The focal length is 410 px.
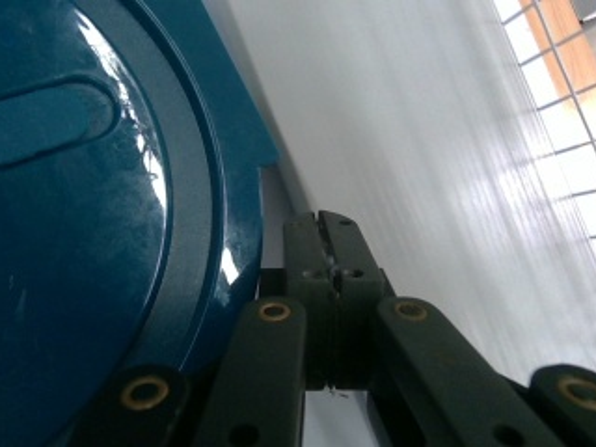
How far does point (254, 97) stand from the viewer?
0.163 metres

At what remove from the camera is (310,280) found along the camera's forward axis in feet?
0.267

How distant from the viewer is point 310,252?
9.3cm

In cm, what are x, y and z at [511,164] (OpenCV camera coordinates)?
(10.8, -3.0, 20.8)

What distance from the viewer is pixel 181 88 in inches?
3.64

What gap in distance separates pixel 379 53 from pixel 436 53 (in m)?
0.035

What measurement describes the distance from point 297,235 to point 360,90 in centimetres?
9.9

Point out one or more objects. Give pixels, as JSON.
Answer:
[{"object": "dark blue clip-on lid", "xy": [19, 233]}]

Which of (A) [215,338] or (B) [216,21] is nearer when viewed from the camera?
(A) [215,338]

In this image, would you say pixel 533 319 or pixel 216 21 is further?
pixel 533 319

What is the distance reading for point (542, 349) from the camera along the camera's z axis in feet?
0.648

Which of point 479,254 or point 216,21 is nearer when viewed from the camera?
point 216,21

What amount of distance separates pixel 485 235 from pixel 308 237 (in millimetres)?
125

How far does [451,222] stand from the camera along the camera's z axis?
0.186 m

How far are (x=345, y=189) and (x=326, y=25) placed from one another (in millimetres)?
73

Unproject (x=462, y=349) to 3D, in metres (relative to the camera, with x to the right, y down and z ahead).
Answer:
(0.025, 0.019, 0.062)

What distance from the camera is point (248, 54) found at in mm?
159

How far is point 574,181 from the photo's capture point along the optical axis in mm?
227
